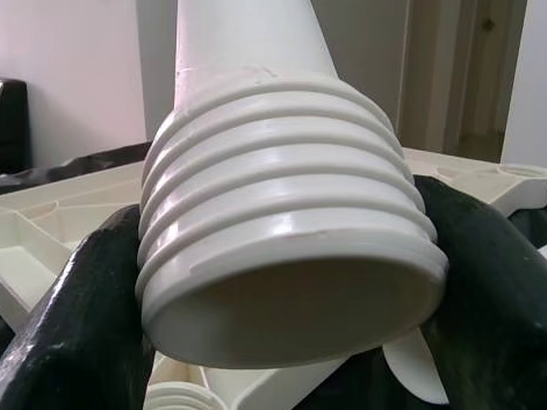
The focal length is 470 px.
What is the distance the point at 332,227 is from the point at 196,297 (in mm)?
22

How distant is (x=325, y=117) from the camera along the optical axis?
0.232ft

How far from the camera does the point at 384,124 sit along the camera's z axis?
0.08m

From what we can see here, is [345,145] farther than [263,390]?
No

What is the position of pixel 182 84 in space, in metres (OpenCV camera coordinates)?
(-0.017, -0.023, 0.087)

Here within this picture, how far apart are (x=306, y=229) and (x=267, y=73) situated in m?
0.03

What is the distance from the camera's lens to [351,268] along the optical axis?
0.216 feet

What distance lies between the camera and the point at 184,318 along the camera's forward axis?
6.8 centimetres

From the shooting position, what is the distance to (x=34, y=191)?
36.4 cm

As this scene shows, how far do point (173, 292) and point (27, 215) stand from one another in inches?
13.68

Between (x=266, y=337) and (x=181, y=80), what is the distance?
0.163 ft

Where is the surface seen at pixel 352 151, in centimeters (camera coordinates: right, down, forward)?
(1.1, -0.8, 6.8)

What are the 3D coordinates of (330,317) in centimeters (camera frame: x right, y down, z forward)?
(0.9, 1.8, 7.7)

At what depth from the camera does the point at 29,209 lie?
1.180ft

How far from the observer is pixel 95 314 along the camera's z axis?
0.199 ft

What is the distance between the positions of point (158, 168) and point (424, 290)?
0.141 feet

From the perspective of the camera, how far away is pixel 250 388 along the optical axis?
21.7 centimetres

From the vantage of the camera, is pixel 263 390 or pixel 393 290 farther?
pixel 263 390

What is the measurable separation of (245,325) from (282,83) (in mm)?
39

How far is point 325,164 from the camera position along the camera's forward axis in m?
0.06
